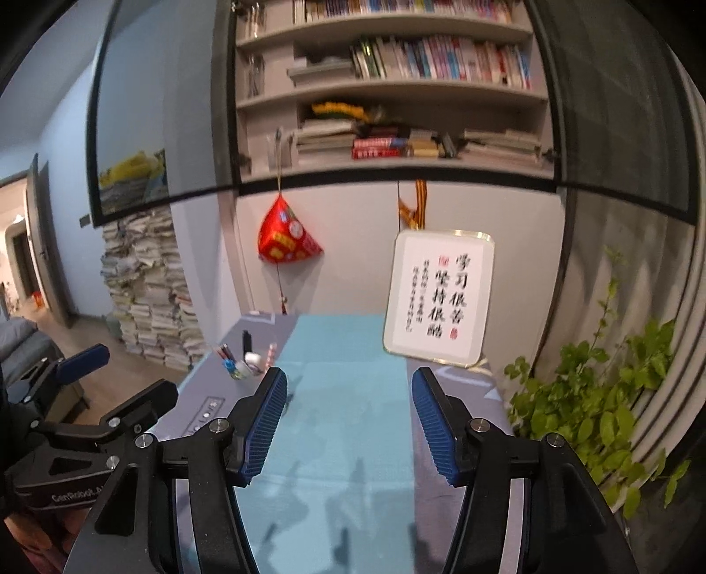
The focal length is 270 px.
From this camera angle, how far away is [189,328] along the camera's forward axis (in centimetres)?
111.5

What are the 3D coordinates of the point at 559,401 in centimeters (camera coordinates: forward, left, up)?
(43.2, -45.3, -21.6)

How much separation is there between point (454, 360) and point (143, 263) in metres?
1.348

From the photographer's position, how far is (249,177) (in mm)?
770

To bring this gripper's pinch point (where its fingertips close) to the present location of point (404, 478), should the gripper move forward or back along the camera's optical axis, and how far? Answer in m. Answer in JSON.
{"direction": "forward", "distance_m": 0.152}

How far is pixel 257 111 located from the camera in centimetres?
72.2

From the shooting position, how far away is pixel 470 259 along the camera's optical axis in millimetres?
455

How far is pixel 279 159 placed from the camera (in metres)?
0.746

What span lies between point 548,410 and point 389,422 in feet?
1.262

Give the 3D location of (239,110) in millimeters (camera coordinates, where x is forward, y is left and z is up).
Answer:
(684, 371, 636)

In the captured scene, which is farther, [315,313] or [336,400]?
[315,313]

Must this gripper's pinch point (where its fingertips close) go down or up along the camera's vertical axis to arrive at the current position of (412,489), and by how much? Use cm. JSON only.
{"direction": "down", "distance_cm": 18.9}

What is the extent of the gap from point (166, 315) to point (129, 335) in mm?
530

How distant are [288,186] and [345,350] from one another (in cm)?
53.3

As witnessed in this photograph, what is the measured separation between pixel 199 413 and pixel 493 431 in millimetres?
460

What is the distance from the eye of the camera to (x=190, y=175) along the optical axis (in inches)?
27.46

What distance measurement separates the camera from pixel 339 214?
2.490ft

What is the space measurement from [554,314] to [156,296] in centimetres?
173.7

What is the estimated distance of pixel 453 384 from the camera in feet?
1.396

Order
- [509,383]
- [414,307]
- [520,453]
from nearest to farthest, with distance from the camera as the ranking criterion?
1. [520,453]
2. [414,307]
3. [509,383]

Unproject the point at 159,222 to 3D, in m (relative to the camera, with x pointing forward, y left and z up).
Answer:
(0.890, 0.796, 0.328)

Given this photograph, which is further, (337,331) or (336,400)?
(337,331)

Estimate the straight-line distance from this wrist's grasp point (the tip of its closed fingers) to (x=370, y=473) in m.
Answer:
0.244

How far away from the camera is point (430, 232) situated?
48.8 centimetres

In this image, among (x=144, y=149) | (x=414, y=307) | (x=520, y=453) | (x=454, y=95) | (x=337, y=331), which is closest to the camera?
(x=520, y=453)

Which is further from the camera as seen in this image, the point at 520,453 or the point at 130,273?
the point at 130,273

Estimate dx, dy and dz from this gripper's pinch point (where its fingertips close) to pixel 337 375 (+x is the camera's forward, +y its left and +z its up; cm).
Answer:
(34.6, 2.5, -9.4)
